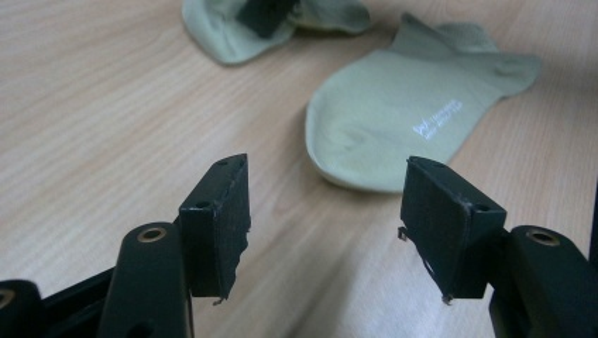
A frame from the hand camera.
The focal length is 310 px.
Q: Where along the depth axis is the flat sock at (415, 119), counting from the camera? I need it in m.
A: 0.175
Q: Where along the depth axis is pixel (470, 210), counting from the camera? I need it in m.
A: 0.068
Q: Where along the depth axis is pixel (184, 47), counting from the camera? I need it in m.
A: 0.187
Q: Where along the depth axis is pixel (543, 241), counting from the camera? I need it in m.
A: 0.064
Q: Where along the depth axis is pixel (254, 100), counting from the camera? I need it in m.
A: 0.170
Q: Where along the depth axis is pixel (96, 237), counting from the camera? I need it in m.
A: 0.118
